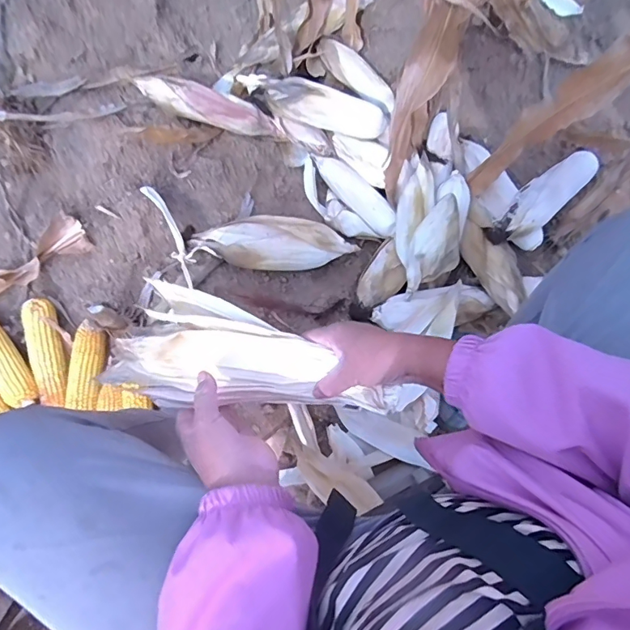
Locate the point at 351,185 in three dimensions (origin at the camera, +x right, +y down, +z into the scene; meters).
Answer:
(0.072, -0.260, 0.934)

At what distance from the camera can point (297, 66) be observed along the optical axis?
3.524ft

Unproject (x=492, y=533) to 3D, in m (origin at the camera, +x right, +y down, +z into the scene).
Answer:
(0.113, 0.139, 0.297)

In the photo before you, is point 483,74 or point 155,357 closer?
point 155,357

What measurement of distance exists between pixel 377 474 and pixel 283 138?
2.364ft

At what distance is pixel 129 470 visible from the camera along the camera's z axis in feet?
1.274

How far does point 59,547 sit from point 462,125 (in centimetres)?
99.0

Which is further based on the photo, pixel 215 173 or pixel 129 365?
pixel 215 173

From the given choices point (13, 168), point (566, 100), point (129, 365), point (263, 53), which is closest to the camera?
point (129, 365)

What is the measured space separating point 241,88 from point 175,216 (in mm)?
360

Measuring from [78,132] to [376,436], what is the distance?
823 millimetres

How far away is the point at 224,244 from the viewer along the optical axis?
2.705 feet

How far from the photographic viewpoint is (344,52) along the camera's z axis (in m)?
1.044

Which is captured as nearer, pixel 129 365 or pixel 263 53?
pixel 129 365

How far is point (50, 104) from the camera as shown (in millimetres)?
974

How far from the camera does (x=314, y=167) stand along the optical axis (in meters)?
0.977

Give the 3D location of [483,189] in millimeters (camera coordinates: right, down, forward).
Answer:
(329, -246, 913)

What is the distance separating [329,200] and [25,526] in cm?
77.7

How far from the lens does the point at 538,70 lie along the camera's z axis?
96.5cm

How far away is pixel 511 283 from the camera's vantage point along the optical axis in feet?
2.763

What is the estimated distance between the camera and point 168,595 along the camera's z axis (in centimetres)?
32.6

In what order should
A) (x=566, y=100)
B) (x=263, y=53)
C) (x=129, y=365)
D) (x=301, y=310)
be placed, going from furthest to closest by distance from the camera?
(x=263, y=53) → (x=301, y=310) → (x=566, y=100) → (x=129, y=365)

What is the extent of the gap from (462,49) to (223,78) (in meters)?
0.535
